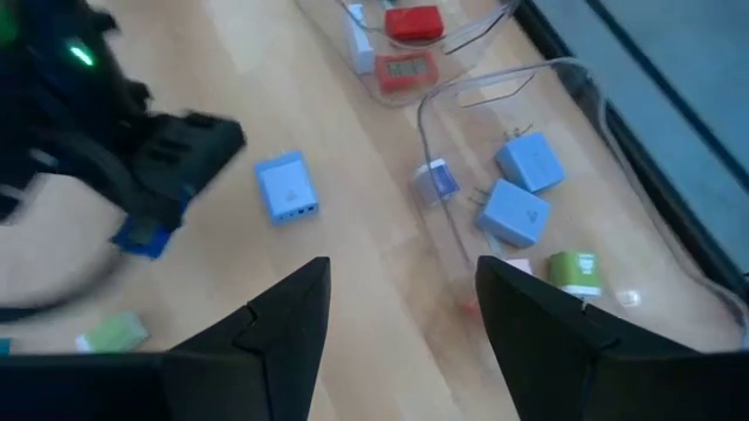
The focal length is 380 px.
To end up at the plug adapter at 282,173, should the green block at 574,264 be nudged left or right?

left

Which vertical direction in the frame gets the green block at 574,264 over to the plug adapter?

up

